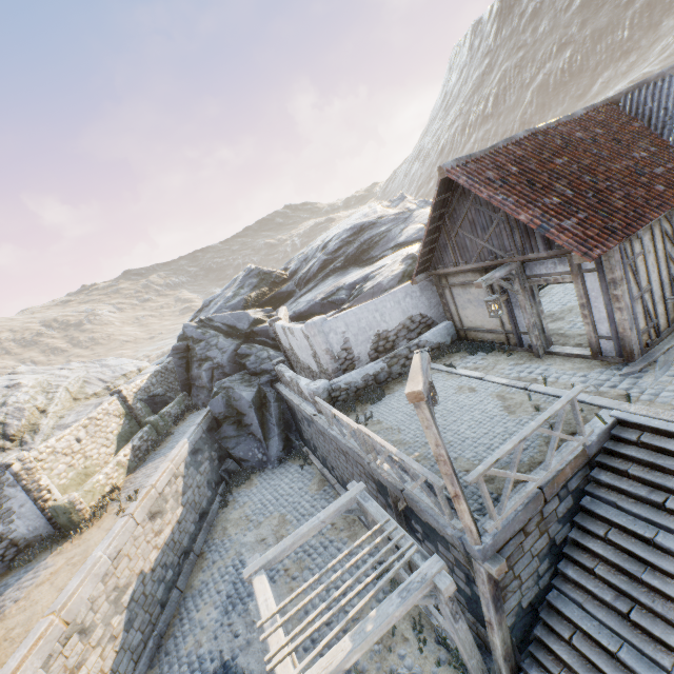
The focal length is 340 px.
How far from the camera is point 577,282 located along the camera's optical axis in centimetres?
816

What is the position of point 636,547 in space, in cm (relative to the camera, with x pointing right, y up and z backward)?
(507, -356, -570)

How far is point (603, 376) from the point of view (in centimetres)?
802

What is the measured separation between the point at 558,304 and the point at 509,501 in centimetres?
965

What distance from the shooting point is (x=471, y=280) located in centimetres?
1110

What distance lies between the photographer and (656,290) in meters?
8.13

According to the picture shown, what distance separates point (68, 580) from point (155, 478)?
385 centimetres

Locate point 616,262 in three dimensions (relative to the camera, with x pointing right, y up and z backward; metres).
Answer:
(6.12, 1.62, -7.38)

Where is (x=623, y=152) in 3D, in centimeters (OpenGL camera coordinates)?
(794, 511, -932)

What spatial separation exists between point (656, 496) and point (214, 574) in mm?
12871

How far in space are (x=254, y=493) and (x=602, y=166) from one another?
17231mm

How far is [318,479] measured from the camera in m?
14.4

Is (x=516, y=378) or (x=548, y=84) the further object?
(x=548, y=84)

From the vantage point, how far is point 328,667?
498 cm

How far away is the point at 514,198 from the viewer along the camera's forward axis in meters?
8.03

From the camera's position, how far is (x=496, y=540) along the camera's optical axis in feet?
18.3

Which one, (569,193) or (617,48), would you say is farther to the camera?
(617,48)

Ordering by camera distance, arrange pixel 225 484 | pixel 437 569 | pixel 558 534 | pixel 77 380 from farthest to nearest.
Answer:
pixel 77 380, pixel 225 484, pixel 558 534, pixel 437 569

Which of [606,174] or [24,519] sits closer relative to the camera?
[606,174]

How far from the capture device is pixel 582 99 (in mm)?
66625

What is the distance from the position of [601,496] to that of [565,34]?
106 meters

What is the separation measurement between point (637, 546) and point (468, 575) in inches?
113

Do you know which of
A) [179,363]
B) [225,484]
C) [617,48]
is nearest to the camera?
[225,484]
